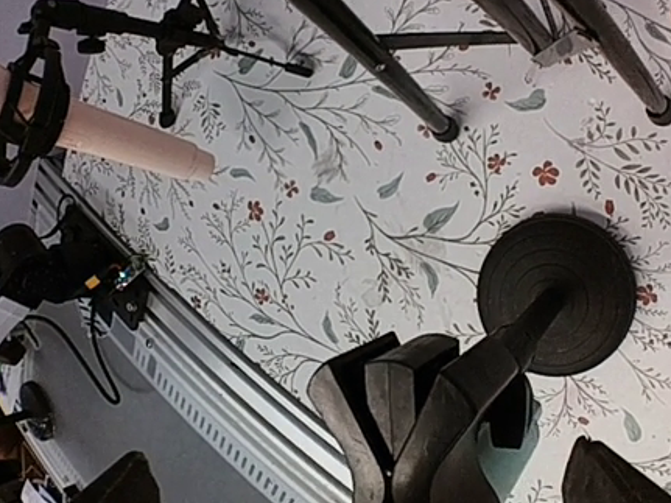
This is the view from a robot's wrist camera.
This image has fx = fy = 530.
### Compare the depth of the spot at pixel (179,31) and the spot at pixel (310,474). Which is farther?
The spot at pixel (310,474)

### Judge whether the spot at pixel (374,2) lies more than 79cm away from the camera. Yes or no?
No

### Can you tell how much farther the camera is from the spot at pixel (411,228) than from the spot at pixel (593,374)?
Approximately 6.3cm

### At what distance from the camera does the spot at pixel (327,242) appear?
Approximately 43.4cm

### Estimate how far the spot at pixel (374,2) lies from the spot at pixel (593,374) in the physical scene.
Approximately 32.0cm

